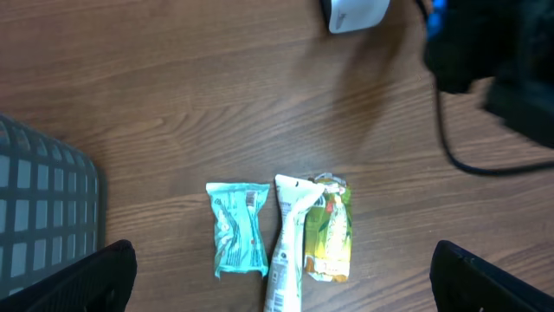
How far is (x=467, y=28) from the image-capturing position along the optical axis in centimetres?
17.9

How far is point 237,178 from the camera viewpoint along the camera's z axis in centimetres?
41.5

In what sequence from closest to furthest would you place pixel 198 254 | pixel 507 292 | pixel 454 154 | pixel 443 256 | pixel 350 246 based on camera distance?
1. pixel 507 292
2. pixel 443 256
3. pixel 350 246
4. pixel 198 254
5. pixel 454 154

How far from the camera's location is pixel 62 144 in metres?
0.327

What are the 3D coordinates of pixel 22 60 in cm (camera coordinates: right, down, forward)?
(-40.6, -15.4, 44.3)

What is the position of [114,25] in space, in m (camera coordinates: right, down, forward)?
(-0.267, -0.215, 0.455)

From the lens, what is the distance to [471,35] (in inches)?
7.09

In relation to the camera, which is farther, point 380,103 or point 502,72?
point 380,103

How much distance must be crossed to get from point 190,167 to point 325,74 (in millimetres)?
253

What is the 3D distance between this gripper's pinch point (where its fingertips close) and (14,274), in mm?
261

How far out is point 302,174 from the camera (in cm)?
41.7

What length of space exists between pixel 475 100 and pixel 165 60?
495 mm

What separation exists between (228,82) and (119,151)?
7.64 inches

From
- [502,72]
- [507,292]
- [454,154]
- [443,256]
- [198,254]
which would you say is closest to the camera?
[507,292]

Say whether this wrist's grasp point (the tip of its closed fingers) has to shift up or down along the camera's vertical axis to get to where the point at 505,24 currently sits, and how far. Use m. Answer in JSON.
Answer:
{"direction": "up", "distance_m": 0.115}

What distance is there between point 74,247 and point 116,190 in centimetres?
11.5

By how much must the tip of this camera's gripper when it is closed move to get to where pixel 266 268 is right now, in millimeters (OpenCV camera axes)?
(-15, 110, 268)

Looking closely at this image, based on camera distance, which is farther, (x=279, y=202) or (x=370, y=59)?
(x=370, y=59)

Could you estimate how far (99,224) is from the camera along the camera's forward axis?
40.0cm

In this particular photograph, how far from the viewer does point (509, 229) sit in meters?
0.408

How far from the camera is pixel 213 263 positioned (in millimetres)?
394

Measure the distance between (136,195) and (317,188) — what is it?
262 millimetres

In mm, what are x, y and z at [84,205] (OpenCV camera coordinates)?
(-232, 58, 333)

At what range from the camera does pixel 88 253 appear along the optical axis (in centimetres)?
33.5

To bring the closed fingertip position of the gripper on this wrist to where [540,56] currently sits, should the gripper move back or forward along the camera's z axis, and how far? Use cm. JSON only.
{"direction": "forward", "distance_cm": 6.8}

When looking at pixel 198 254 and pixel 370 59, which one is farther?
pixel 370 59
